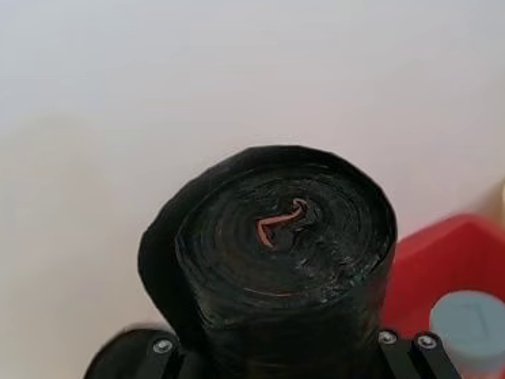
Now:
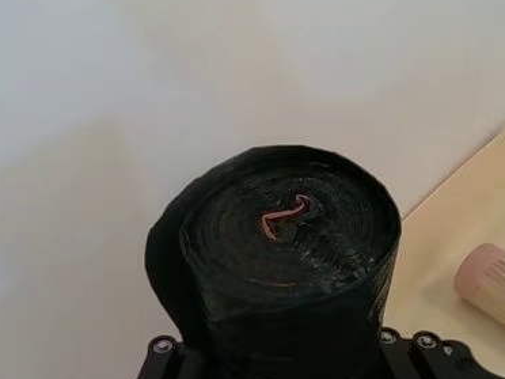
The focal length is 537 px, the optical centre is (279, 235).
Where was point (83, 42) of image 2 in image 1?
out of view
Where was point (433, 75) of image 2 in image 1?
out of view
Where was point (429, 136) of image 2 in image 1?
out of view
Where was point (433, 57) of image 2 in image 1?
out of view
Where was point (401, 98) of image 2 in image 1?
out of view
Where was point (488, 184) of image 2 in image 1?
out of view
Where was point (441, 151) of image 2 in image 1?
out of view
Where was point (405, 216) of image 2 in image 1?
out of view
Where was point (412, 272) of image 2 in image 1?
out of view
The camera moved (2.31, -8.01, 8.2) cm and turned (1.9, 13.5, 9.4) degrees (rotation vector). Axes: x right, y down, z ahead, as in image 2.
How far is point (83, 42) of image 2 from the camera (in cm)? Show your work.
In image 1: out of view, so can't triangulate
Depth ≈ 18.2 cm
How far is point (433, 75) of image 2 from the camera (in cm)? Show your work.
In image 1: out of view, so can't triangulate
Depth ≈ 36.6 cm
